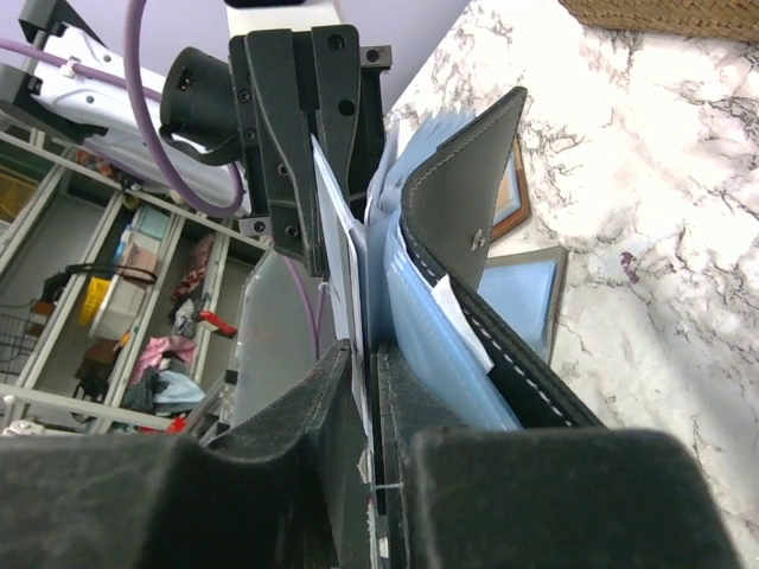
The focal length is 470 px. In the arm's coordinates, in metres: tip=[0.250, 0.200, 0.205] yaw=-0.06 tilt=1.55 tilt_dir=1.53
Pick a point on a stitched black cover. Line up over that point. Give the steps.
Stitched black cover: at (452, 190)
Going straight down, the gripper lands at: (670, 461)
Gap right in the image ≈ 0.038 m, ignoring height (the point only appears left of the landing spot because of the viewpoint)
Gap up in the image ≈ 0.045 m
Image right, in the arm's axes = (cos(yaw), sin(yaw)) = (cos(-0.06), sin(-0.06)) = (0.998, -0.060)
Image up, in the arm's axes = (-sin(yaw), cos(yaw)) = (0.060, 0.998)
Move = gap right × image right + gap up × image up = 0.038 × (0.998, -0.060) + 0.045 × (0.060, 0.998) = (0.041, 0.043) m
New position = tip + move = (0.250, 0.200) + (0.041, 0.043) = (0.291, 0.243) m
Distance to move = √(0.041² + 0.043²) = 0.059 m
Lined up to begin with (within 0.02 m)? 0.059 ≥ 0.02, so no
